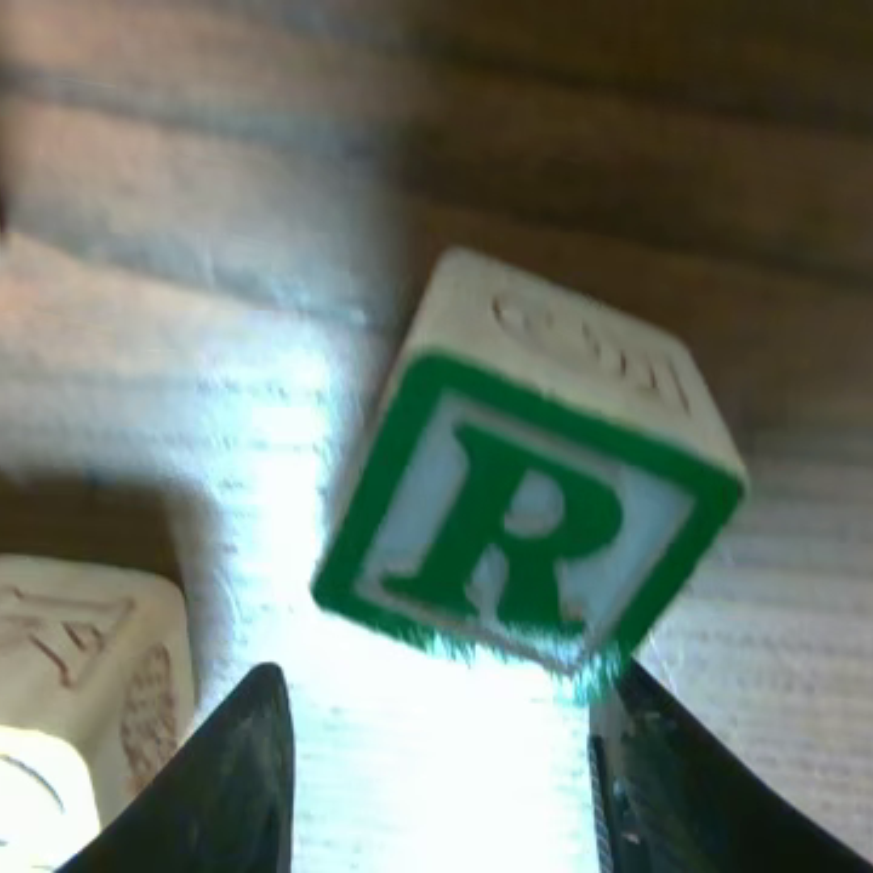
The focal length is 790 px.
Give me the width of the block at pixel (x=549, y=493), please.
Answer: 3.0 cm
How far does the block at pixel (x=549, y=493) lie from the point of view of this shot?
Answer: 6.6 cm
